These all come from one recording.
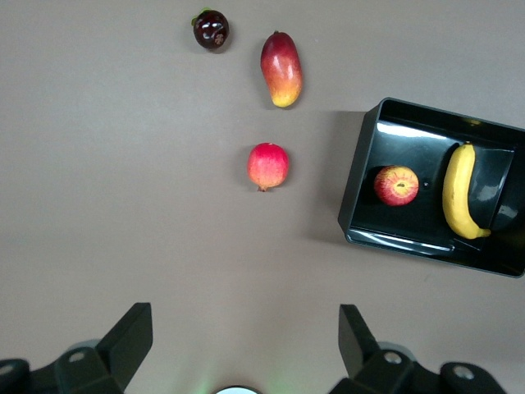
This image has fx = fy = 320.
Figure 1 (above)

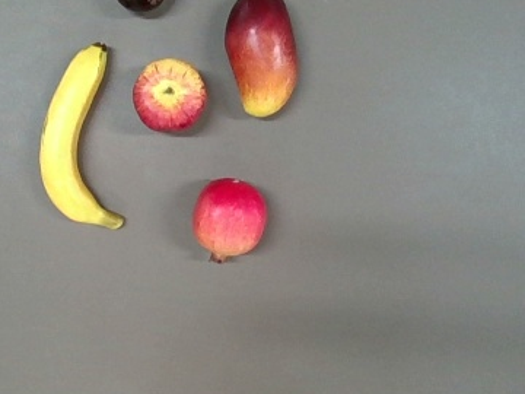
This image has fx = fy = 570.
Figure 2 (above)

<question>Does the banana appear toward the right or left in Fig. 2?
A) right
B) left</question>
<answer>B)</answer>
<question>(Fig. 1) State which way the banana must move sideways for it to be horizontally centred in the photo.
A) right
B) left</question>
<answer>B)</answer>
